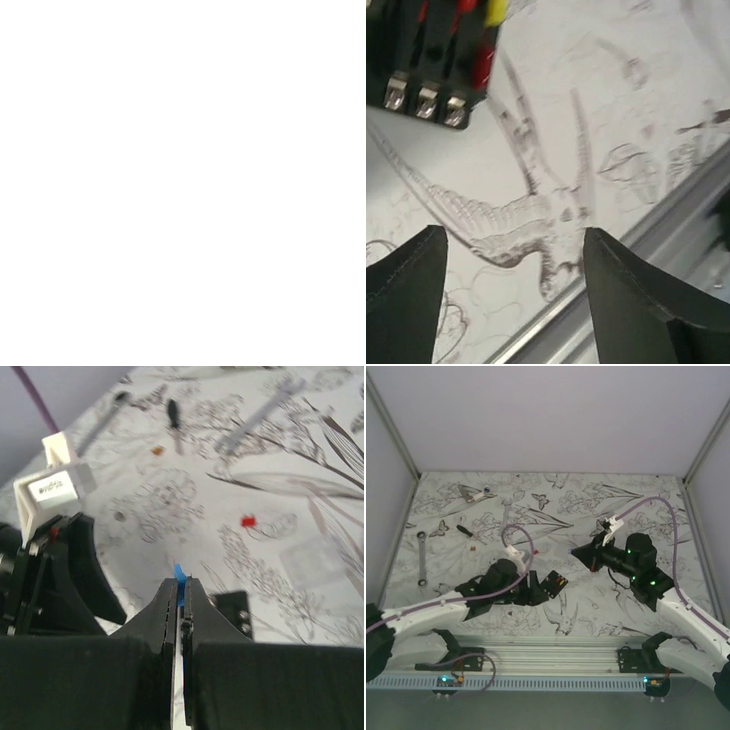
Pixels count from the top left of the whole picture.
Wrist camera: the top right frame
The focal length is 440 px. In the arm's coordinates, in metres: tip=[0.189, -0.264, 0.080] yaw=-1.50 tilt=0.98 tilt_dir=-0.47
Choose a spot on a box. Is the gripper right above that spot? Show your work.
Box: pixel (385, 37)
Where the gripper would land: (412, 210)
Gap right in the picture ≈ -0.015 m
Gap up in the picture ≈ 0.076 m
Picture right, in the arm's axes = (cos(yaw), sin(yaw)) = (cos(-1.50), sin(-1.50)) = (0.071, -0.997)
Picture up, in the arm's axes = (-sin(yaw), cos(yaw)) = (0.997, 0.071)
Move = gap right · picture right + gap up · picture up = -0.015 · (0.071, -0.997) + 0.076 · (0.997, 0.071) = (0.075, 0.020) m
New position = tip + move = (0.189, -0.264) + (0.075, 0.020) = (0.264, -0.244) m
Length of the move = √(0.075² + 0.020²) = 0.078 m
Lined up (within 0.02 m)? 0.078 ≥ 0.02, so no
